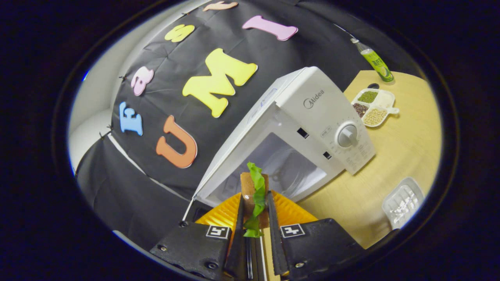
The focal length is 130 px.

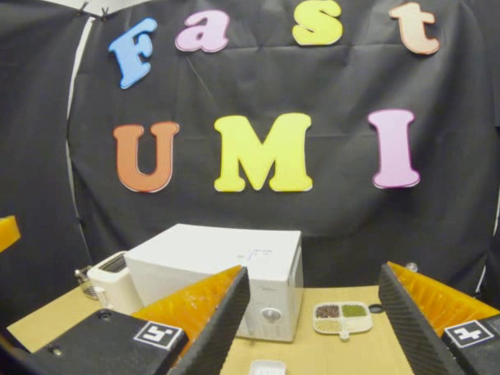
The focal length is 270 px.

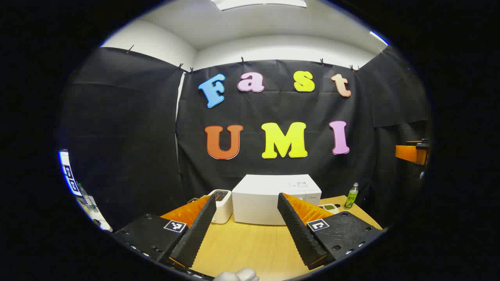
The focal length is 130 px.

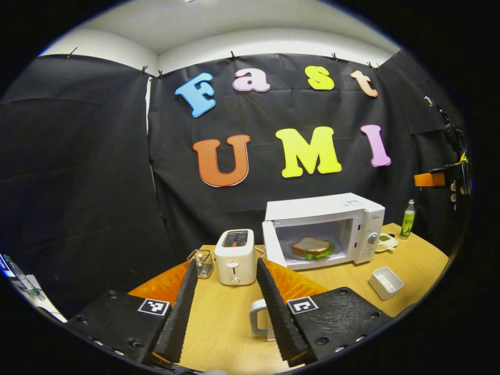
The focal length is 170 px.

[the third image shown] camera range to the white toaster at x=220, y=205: 50.3 centimeters
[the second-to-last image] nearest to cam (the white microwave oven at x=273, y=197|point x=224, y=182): the white microwave oven at x=273, y=197
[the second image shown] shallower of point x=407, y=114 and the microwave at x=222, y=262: the microwave at x=222, y=262
